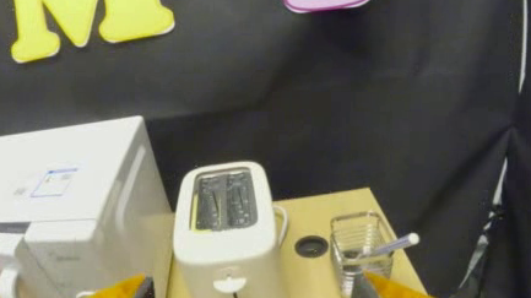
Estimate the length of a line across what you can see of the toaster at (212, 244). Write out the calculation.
True size ≈ 12.5 cm
Endpoints: (173, 245), (280, 243)
Apparent size = √((280 - 173)² + (245 - 243)²) = 107 px
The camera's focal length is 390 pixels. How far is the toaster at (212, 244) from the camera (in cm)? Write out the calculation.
Depth = focal length · true size / apparent size = 390 · 12.5 / 107 = 45.6 cm
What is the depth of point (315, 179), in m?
0.858
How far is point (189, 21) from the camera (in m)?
0.735
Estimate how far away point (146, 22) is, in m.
0.736
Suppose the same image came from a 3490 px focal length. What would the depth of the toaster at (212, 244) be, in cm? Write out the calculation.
Depth = focal length · true size / apparent size = 3490 · 12.5 / 107 = 407.7 cm
